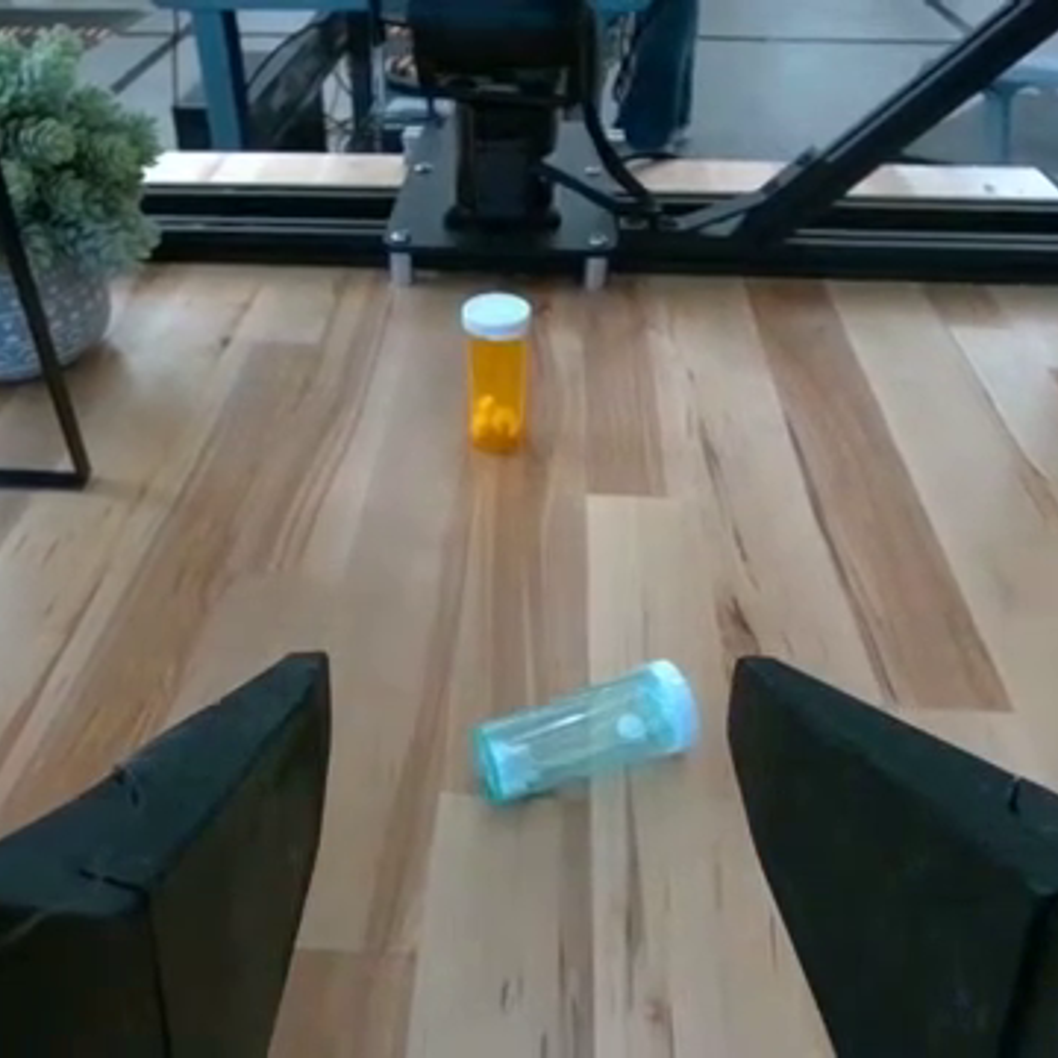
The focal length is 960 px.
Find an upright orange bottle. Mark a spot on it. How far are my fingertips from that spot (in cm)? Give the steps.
Where the fingertips would meet: at (550, 703), depth: about 11.0 cm
Upright orange bottle: at (498, 368), depth: about 38.3 cm
Forward = object depth - fingertip depth = 38.3 - 11.0 = 27.3 cm
Right of the fingertips: about 0.4 cm
Down from the fingertips: about -8.6 cm
Straight-line distance = sqrt(forward^2 + right^2 + down^2) = sqrt(27.3^2 + 0.4^2 + (-8.6)^2) = 28.6 cm
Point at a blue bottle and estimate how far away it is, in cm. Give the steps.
Position in the image: (583, 730)
Opposite edges: (475, 763), (695, 698)
Span in the image = sqrt((695 - 475)^2 + (763 - 698)^2) = 229 px
Physical span: about 6.5 cm
Depth = focal length * physical span / span in the image = 960 * 6.5 / 229 = 27.2 cm
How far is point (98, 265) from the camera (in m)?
0.419
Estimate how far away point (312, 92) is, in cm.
217.3
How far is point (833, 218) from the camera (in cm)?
54.2
